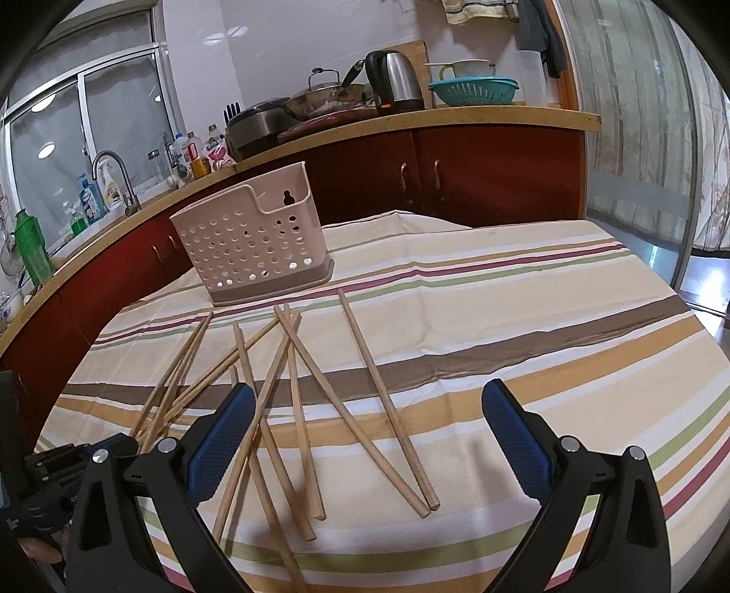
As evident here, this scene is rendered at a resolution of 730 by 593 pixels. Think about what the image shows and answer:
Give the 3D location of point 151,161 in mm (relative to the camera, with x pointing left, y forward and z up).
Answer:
(1170, 1017, 792)

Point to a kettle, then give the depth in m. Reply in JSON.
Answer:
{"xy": [397, 82], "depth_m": 0.593}

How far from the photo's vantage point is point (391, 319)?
0.846 feet

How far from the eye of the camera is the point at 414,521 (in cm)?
11.8

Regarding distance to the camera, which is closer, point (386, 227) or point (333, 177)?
point (386, 227)

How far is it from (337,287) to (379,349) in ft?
0.39

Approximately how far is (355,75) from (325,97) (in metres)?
0.18

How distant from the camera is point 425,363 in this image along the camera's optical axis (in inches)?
8.16

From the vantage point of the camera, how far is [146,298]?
519 mm

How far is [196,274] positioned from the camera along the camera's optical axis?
54.1 centimetres

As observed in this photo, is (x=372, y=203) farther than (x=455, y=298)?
Yes

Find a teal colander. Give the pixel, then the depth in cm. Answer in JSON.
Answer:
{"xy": [474, 91], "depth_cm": 59.6}

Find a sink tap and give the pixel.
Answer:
(127, 187)

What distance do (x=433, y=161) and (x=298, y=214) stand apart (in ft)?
1.37

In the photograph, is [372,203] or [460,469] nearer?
[460,469]

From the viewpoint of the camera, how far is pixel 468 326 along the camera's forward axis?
0.747ft

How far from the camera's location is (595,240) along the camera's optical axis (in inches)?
11.63

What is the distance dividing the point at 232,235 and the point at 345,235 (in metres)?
0.22

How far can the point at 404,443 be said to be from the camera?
157 millimetres

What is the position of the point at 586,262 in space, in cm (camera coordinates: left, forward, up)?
(-26.8, 26.2, 5.5)
